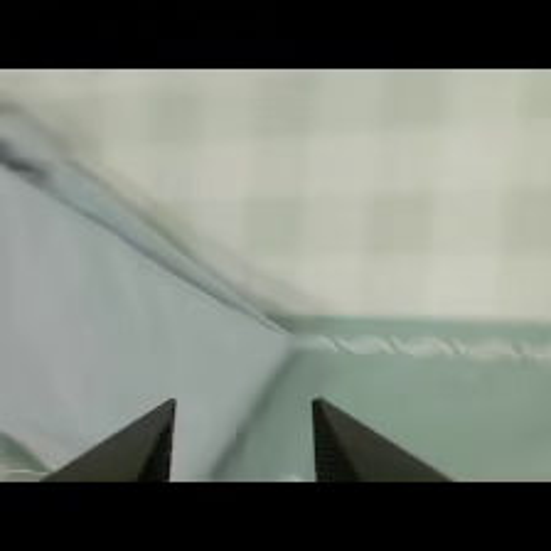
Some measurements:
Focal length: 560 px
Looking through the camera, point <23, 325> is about forty-four centimetres away.
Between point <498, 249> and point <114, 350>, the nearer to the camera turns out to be point <498, 249>.
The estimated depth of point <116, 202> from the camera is forty-one centimetres.
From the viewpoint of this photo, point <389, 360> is thirty-five centimetres away.
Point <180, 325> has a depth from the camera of forty centimetres.
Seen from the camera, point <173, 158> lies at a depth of forty centimetres.
